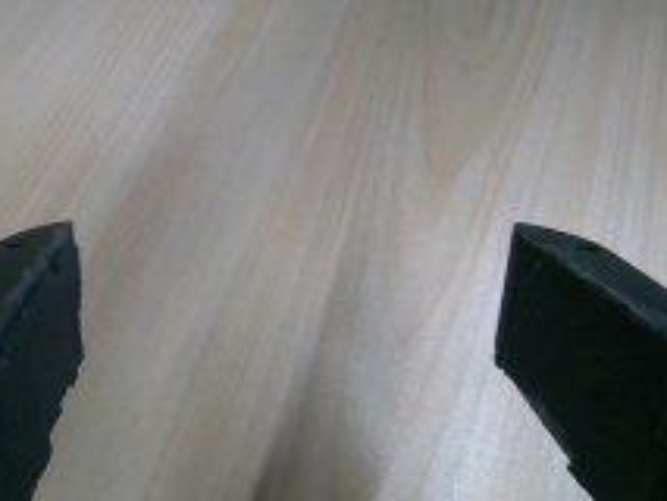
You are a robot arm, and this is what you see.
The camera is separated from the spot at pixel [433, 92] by 7.2 inches.
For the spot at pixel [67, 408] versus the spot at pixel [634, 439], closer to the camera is the spot at pixel [634, 439].
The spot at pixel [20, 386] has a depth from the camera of 2.8 inches.
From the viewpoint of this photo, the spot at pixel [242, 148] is 6.5 inches away.
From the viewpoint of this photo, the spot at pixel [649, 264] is 6.8 inches away.
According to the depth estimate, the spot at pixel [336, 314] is 5.9 inches from the camera.
